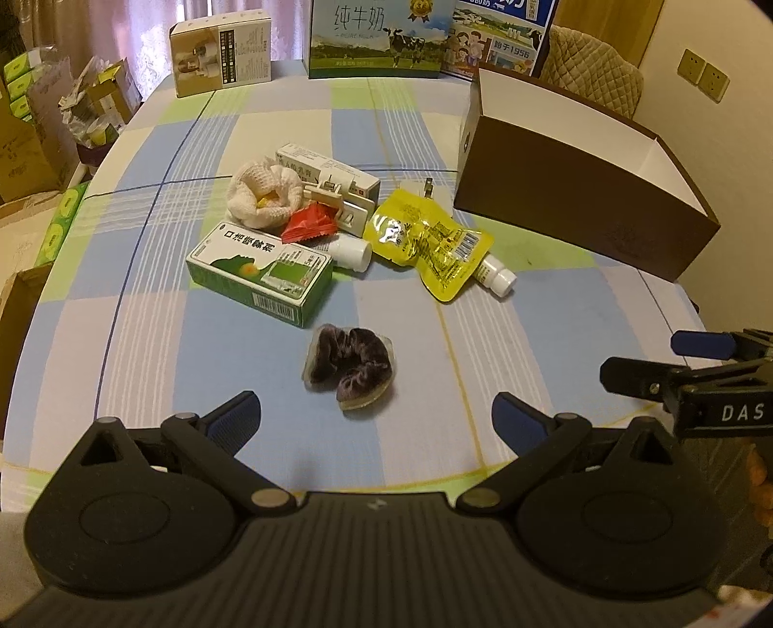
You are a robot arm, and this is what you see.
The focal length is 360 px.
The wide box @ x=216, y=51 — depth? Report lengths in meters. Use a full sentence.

The wide box @ x=216, y=51 sits 0.462 m from the camera.

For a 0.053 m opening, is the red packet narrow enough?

yes

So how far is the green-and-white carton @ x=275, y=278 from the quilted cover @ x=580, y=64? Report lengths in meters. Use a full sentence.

As the crow flies, the green-and-white carton @ x=275, y=278 to the quilted cover @ x=580, y=64 is 0.933 m.

